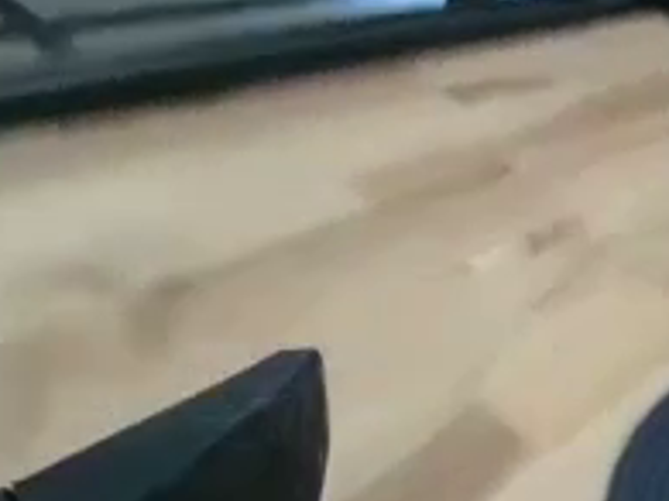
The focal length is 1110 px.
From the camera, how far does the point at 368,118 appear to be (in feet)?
1.783

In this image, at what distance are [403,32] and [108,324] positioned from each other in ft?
0.932

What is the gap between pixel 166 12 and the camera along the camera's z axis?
2586mm

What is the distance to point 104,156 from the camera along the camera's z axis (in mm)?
459

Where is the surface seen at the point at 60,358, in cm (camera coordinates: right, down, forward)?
(-7.9, 3.2, 36.5)

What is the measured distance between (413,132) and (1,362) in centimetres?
24.2

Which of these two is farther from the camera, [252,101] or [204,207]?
[252,101]

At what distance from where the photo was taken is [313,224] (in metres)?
0.457

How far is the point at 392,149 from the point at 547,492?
209 millimetres

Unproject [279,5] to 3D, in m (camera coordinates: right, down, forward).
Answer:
(-0.119, -0.592, 2.769)

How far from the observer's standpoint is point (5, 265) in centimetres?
39.5

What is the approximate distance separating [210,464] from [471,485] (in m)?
0.283

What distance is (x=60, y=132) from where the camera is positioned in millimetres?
468

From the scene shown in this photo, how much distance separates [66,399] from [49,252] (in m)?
0.070

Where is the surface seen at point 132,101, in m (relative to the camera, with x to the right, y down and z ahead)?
(-0.080, -0.062, 0.493)

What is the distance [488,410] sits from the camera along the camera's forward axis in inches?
15.37

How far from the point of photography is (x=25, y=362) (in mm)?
362

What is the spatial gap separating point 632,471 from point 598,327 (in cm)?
8.2

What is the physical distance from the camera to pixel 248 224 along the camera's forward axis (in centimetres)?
44.6
